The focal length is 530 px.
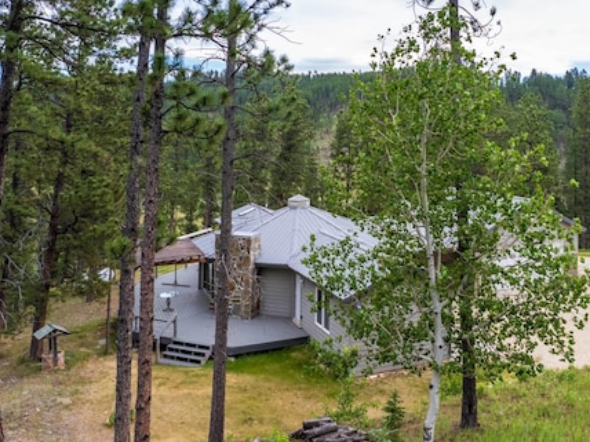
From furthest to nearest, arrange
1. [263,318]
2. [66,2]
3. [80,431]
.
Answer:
[263,318] → [80,431] → [66,2]

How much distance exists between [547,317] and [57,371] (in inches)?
507

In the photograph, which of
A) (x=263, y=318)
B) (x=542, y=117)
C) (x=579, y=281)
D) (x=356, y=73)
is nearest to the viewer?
(x=579, y=281)

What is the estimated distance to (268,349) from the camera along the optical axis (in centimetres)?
1418

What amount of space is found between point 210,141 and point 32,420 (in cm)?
783

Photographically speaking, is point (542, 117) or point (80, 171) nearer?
point (80, 171)

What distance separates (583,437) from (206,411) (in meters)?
7.59

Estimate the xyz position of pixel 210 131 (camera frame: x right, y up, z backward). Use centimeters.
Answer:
(-101, 109, -652)

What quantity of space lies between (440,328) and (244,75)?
4946 millimetres

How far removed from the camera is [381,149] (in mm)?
5858

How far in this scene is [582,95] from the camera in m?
31.0

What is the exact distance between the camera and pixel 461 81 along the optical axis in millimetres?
5591

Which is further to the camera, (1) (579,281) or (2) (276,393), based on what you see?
(2) (276,393)

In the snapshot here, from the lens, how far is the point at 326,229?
17.2m

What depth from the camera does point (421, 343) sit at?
6141 mm

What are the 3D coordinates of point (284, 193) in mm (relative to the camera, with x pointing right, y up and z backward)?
(-489, 1428, -27457)

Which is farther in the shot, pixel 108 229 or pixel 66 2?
pixel 108 229

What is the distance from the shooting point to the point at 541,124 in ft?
100

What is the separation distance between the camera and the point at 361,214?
19.9 ft

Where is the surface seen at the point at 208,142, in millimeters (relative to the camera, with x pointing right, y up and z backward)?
(-1059, 982, -6717)

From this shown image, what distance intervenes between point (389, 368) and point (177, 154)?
23374 millimetres

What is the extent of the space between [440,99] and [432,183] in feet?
2.98

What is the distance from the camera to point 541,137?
2933 cm
